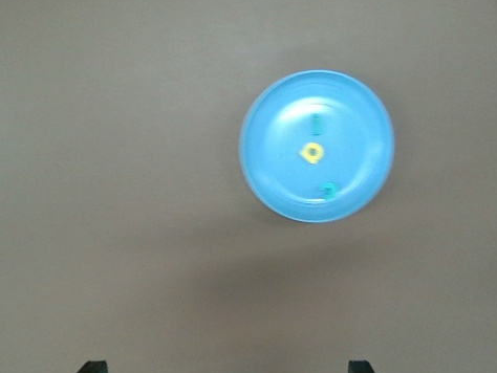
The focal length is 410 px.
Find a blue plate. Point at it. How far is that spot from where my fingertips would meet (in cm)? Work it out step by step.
Where the fingertips would meet: at (229, 369), depth ≈ 16.4 cm
Blue plate: at (318, 133), depth ≈ 53.9 cm
Ahead = object depth - fingertip depth = 53.9 - 16.4 = 37.5 cm
Right of the fingertips ≈ 9.4 cm
Down from the fingertips ≈ -17.2 cm
Straight-line distance = sqrt(ahead^2 + right^2 + down^2) = sqrt(37.5^2 + 9.4^2 + (-17.2)^2) = 42.3 cm
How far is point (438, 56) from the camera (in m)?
0.525
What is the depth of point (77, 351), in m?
0.619
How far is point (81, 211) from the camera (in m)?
0.572
